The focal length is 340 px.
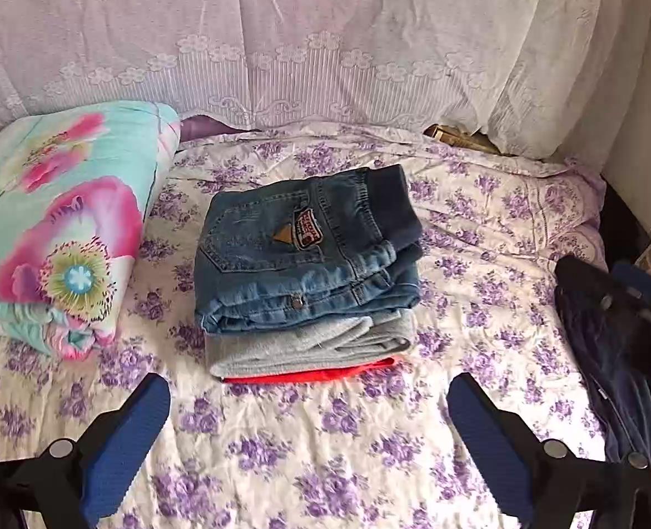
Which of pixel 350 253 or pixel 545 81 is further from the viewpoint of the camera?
pixel 545 81

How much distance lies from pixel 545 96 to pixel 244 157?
61.3 centimetres

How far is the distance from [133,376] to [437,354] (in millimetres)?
395

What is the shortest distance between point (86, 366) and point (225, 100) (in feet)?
1.629

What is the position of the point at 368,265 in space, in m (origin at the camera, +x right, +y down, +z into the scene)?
(0.039, 0.000, 0.307)

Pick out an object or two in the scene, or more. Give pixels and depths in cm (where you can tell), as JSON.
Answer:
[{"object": "purple-flowered bedsheet", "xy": [311, 474], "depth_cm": 32.1}, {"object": "lace curtain", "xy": [255, 29]}, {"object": "floral quilt", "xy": [33, 246], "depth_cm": 28.7}]

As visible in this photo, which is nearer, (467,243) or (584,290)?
(584,290)

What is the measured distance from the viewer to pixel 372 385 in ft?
1.315

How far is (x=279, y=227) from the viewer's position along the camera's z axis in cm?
36.2

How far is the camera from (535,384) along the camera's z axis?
0.448m

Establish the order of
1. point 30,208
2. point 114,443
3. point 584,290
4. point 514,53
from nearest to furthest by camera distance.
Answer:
point 114,443 → point 584,290 → point 30,208 → point 514,53

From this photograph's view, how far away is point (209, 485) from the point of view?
28.8cm

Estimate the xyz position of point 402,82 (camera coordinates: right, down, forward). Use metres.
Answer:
(0.135, -0.311, 0.516)

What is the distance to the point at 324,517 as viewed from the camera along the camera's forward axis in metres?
0.291

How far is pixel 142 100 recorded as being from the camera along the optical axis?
0.511 m

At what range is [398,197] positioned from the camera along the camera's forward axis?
329 mm

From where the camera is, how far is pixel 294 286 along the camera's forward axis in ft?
0.992

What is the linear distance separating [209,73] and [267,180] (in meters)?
0.225
